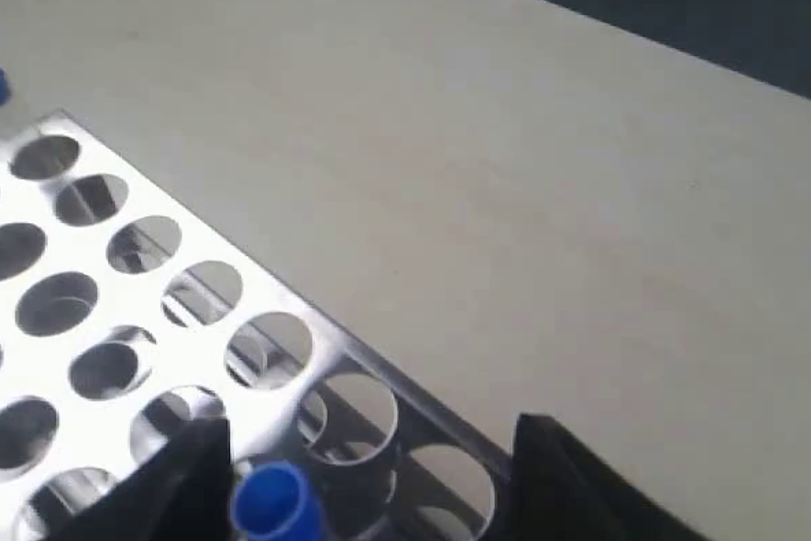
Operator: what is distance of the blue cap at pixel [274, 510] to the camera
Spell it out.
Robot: Ten centimetres
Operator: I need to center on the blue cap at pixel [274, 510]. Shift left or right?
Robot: Left
